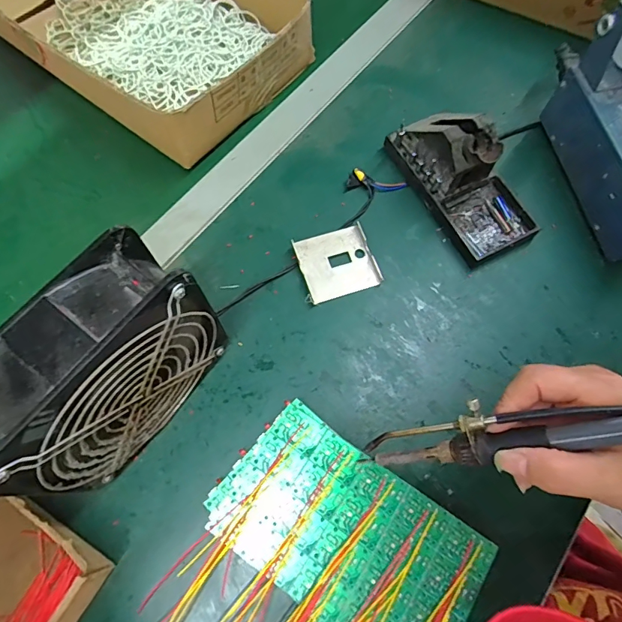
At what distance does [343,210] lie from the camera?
17.31 inches

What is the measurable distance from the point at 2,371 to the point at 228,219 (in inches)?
9.86

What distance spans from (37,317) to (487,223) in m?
0.38

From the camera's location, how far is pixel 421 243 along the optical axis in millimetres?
425

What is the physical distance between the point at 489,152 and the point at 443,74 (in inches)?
7.27

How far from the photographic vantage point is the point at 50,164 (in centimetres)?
47.1

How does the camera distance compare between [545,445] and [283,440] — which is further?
[283,440]

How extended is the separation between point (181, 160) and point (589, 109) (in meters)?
0.41

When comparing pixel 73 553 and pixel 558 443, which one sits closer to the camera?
pixel 558 443

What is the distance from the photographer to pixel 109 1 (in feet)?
1.83

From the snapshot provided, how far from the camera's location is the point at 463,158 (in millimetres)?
389

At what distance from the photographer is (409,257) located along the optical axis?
41.7cm

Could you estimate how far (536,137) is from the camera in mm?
480

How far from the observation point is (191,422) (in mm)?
361

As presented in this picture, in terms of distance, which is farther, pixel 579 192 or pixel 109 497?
pixel 579 192

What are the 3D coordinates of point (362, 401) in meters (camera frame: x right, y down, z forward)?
(0.043, 0.076, 0.368)

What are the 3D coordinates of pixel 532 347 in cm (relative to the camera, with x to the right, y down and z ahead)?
(19.8, 3.2, 38.9)

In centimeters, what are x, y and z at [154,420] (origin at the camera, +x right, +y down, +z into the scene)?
(-11.7, 8.2, 33.1)

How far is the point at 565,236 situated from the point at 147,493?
0.45m

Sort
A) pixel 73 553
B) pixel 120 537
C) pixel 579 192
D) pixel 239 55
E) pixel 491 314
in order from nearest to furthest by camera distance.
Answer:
pixel 73 553, pixel 120 537, pixel 491 314, pixel 579 192, pixel 239 55

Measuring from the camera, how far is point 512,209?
1.415 ft

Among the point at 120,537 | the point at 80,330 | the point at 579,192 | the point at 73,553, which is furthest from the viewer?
the point at 579,192

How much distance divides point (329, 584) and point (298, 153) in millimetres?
393
